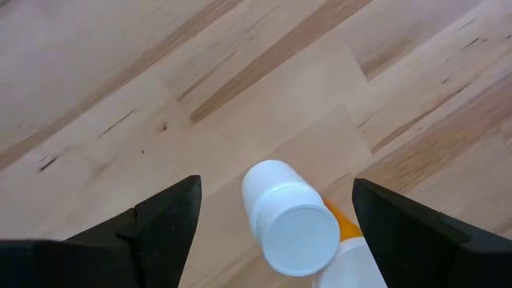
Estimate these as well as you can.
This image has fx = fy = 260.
For a two-finger grasp, how wide is the white cap at (292, 221)? No need to be exact.
3 centimeters
What depth would a depth sensor at the camera report for the white cap at (292, 221)? No need to be exact.
11 centimeters
